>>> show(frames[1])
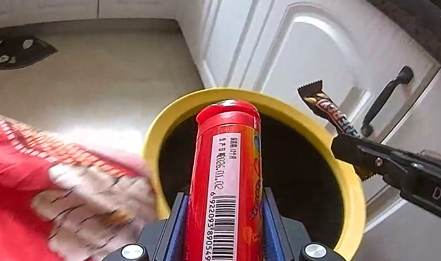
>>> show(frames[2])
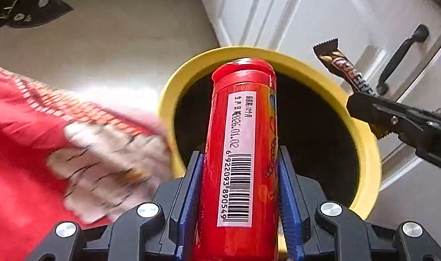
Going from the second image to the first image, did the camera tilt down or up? up
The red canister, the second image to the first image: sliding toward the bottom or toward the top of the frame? toward the bottom
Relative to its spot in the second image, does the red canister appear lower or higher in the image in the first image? lower
